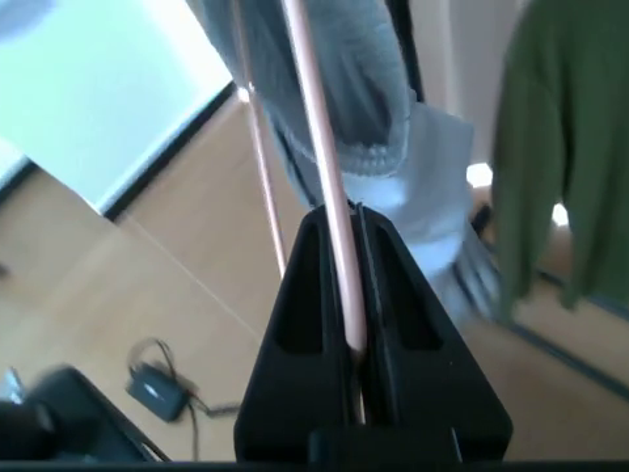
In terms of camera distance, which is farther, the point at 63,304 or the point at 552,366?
the point at 63,304

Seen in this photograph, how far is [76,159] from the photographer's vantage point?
5.640ft

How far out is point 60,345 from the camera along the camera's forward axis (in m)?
1.633

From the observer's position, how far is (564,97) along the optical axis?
386mm

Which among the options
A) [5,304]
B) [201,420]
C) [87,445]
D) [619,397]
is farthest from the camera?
[5,304]

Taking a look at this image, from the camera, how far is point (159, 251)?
1656 millimetres

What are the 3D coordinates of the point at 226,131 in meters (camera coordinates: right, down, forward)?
(-0.365, -0.432, 1.756)

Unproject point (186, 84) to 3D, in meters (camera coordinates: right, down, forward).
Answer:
(-0.579, -0.688, 1.921)

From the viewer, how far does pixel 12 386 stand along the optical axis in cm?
162.9

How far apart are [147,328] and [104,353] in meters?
0.196

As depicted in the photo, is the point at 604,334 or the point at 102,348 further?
the point at 102,348

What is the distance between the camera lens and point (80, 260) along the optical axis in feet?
5.951

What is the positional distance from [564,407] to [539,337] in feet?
0.508

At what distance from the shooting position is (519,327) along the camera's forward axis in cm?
102.4

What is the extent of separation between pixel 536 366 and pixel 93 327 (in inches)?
59.03

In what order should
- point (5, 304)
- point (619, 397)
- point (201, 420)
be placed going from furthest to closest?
1. point (5, 304)
2. point (201, 420)
3. point (619, 397)

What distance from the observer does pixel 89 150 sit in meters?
1.741

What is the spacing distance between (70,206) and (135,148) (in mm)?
459

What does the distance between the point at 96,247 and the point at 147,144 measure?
50.6cm

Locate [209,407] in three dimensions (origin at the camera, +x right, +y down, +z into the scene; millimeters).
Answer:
(-320, 520, 1284)

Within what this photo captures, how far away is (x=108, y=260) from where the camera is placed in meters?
1.745

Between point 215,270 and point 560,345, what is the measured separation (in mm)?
1065

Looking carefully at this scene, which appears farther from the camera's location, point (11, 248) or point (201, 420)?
point (11, 248)
